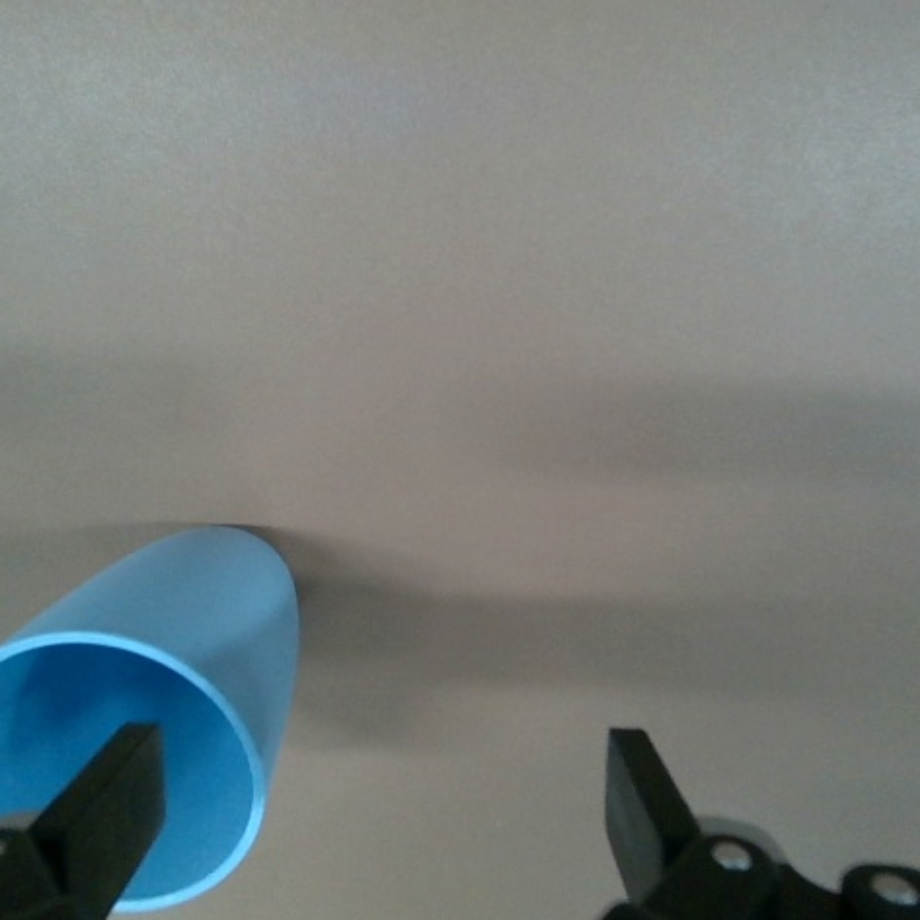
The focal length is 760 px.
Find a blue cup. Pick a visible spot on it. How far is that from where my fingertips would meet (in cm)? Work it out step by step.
Where the fingertips would meet: pixel (391, 745), depth ≈ 16.4 cm
Blue cup: pixel (178, 638), depth ≈ 17.8 cm
Ahead = object depth − fingertip depth = 17.8 − 16.4 = 1.4 cm
Right of the fingertips ≈ -5.2 cm
Down from the fingertips ≈ -2.0 cm
Straight-line distance = √(ahead² + right² + down²) = √(1.4² + (-5.2)² + (-2.0)²) = 5.7 cm
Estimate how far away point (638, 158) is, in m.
0.23
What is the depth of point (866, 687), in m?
0.29
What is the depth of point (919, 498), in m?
0.27
